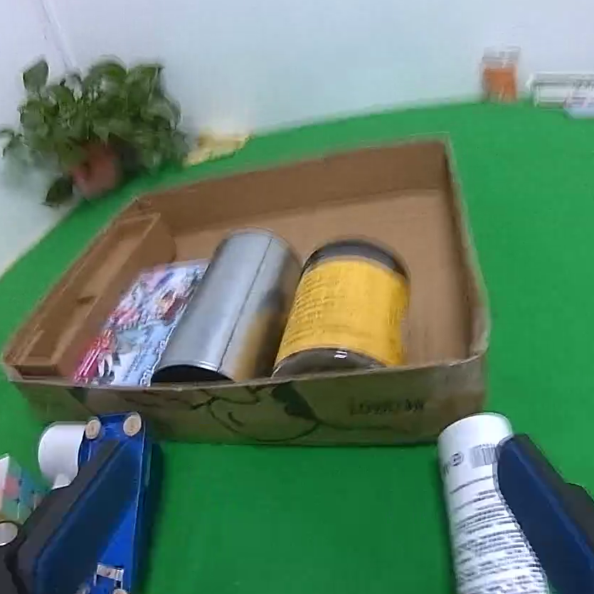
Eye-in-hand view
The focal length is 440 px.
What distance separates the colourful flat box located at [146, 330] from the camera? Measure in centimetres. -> 38.4
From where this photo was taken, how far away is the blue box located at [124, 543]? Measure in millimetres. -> 230
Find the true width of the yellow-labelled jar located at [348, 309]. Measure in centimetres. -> 7.6
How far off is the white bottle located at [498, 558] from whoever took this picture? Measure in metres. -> 0.172
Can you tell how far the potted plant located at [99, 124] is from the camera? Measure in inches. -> 30.8
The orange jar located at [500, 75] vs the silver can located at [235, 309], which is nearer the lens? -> silver can
